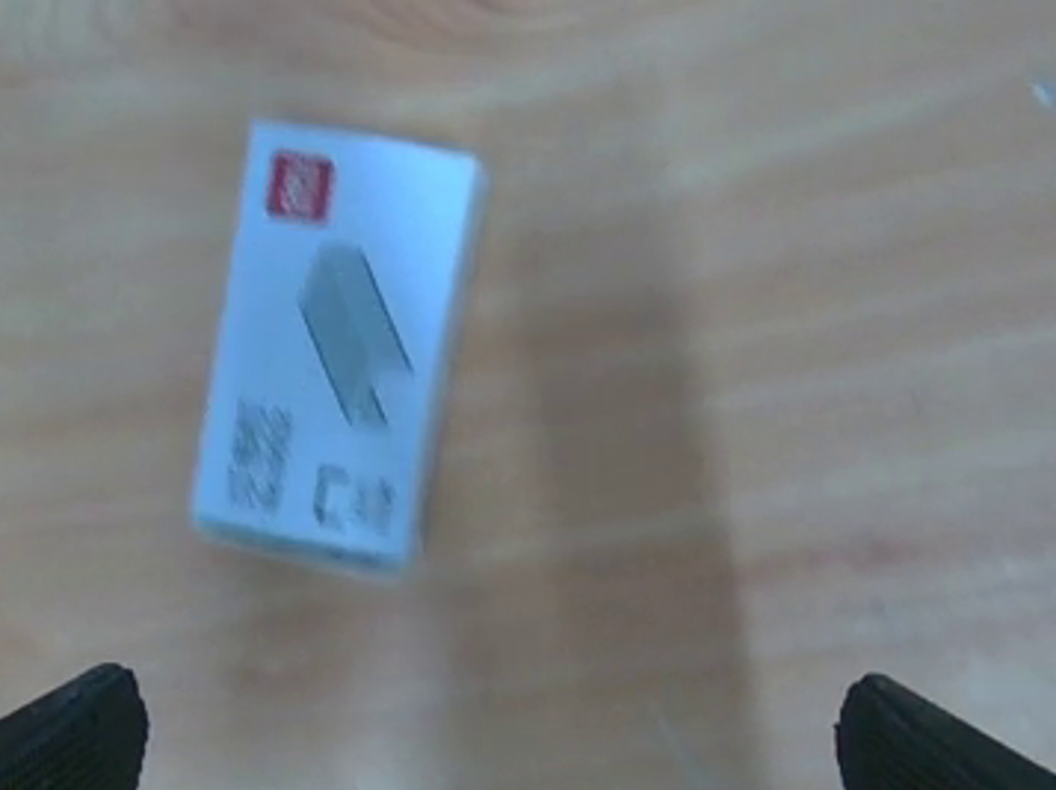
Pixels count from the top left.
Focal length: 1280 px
Q: What's the real length of the small white box near (x=362, y=202), longest dimension (centimetres)? Number only.
A: 5.5
Q: How far should the jaws open to grab the small white box near (x=362, y=202) (centimetres)? Number only.
A: 3.1
